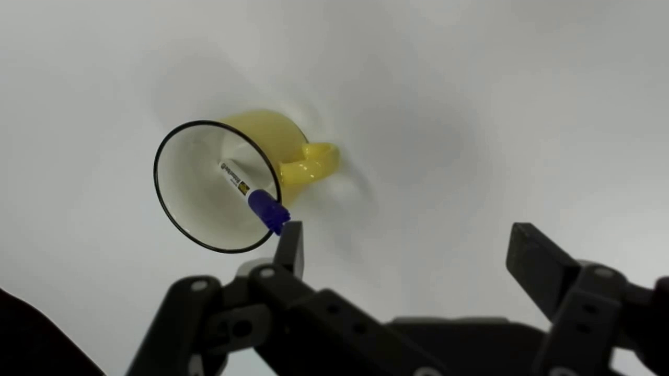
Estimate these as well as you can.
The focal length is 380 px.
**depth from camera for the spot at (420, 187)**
Approx. 31.6 cm.

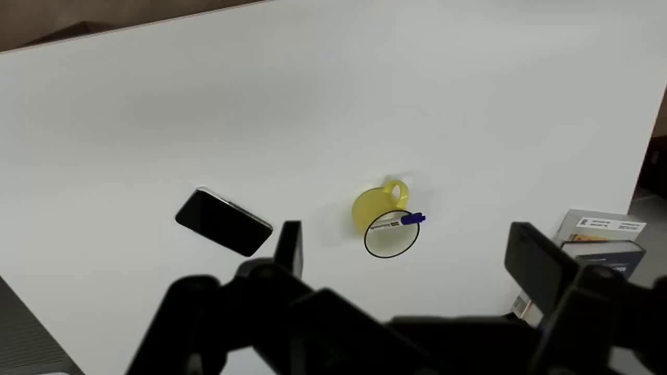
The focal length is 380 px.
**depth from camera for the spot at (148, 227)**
Approx. 59.9 cm.

